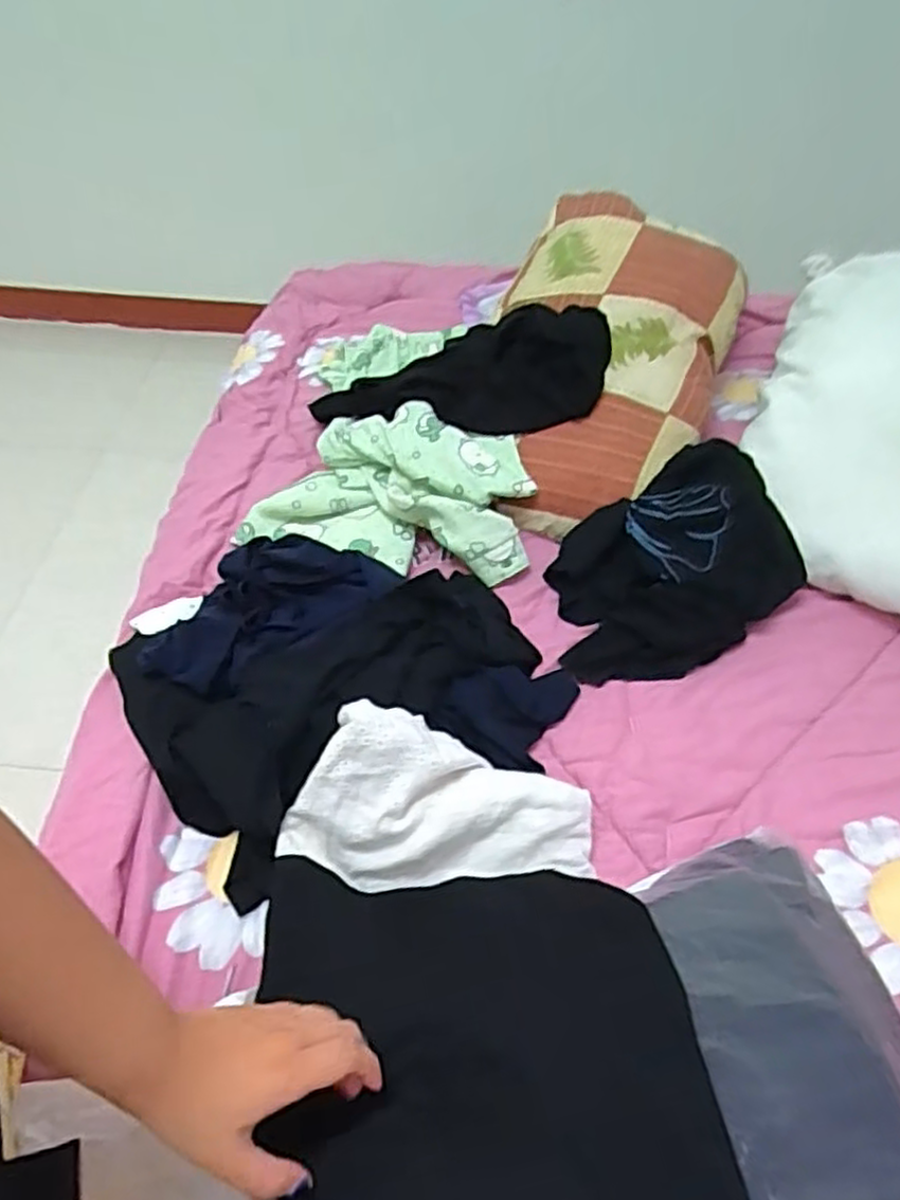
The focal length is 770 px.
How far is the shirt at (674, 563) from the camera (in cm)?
87.4
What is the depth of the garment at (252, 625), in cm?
80.9
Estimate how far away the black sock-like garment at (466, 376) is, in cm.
104.3
